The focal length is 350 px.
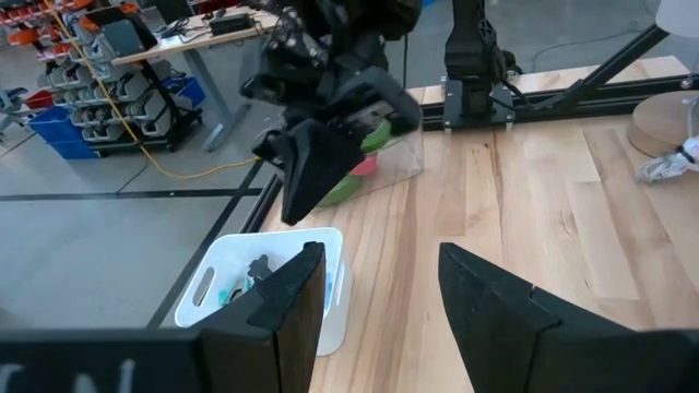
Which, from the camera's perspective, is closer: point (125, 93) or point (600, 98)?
point (600, 98)

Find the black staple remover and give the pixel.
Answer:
(257, 272)

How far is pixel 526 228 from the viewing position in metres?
0.476

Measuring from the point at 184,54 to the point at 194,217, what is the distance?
4.028 ft

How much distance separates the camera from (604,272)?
405 millimetres

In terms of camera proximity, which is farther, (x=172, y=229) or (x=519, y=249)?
(x=172, y=229)

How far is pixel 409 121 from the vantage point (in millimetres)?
251

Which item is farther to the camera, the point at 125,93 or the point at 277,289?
the point at 125,93

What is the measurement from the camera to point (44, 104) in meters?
3.467

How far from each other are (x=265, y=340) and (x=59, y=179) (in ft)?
12.855

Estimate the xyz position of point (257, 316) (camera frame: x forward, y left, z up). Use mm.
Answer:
(62, 17, -21)

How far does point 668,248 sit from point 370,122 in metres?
0.399

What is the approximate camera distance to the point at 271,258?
502 millimetres

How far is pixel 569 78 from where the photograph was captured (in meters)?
0.705

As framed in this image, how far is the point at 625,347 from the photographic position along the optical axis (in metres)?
0.043

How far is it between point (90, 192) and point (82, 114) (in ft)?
2.204

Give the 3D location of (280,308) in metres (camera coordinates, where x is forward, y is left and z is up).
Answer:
(0.065, 0.013, -0.020)

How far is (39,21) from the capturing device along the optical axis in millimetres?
2466
